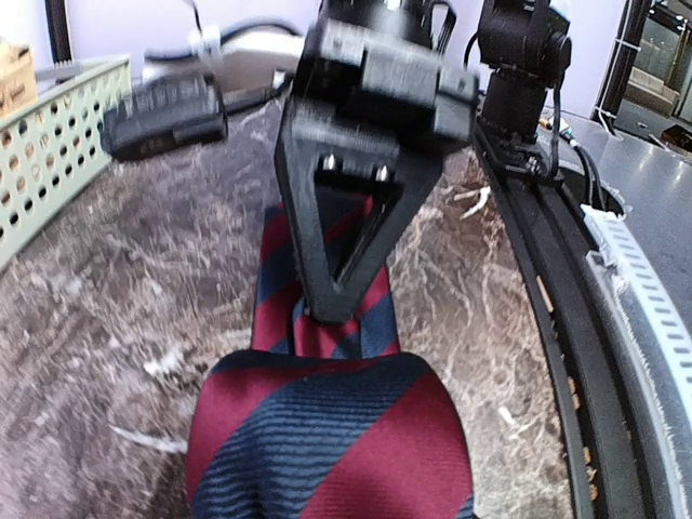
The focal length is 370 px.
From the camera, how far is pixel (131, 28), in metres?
0.508
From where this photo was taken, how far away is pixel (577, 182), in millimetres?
310
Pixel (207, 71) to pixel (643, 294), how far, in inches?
11.0
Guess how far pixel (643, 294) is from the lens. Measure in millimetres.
186
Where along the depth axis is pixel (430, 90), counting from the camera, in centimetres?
11.1
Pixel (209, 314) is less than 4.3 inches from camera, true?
No.
